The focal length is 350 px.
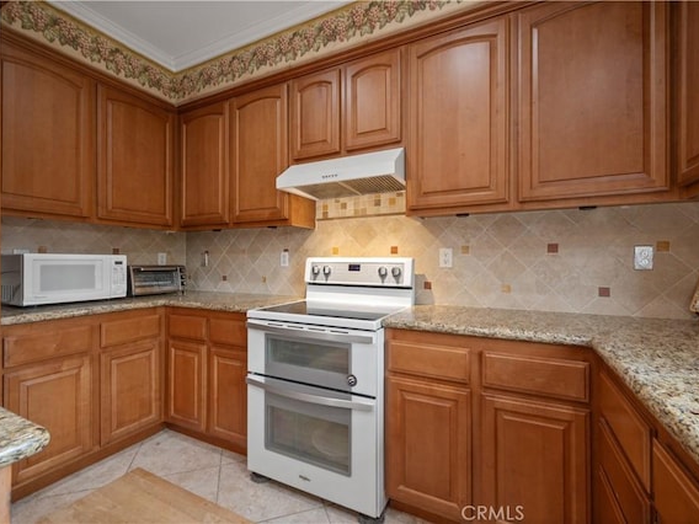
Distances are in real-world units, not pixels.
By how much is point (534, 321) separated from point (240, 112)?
86.3 inches

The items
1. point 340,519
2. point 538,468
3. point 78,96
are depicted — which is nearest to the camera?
point 538,468

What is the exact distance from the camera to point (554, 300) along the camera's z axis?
5.90 feet

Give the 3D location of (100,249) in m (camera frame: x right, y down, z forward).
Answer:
(-1.78, -0.09, 2.49)

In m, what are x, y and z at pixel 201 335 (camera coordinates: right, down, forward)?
(-0.92, 0.46, 2.17)

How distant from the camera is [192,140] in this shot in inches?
103

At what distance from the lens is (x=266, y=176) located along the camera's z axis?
7.55 ft

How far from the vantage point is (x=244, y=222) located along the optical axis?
2.40 meters

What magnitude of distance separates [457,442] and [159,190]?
2516mm

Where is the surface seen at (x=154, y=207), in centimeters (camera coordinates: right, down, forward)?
(-142, -40, 255)

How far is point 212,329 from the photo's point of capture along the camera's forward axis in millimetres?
2125

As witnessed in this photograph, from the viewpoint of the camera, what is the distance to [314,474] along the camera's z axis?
1.68m

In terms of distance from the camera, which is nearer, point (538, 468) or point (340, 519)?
point (538, 468)

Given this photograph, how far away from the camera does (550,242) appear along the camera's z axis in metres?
1.81

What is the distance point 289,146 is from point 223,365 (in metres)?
1.40

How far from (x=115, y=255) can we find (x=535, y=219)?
2.68m

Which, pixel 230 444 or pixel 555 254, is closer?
pixel 555 254

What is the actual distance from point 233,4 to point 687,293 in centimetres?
284

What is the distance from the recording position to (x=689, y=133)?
1.23m

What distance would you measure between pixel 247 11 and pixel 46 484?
2903mm

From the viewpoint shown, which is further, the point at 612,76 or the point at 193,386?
the point at 193,386

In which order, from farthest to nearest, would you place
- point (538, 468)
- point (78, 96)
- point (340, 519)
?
point (78, 96) > point (340, 519) > point (538, 468)

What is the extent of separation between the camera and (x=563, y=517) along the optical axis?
131 cm
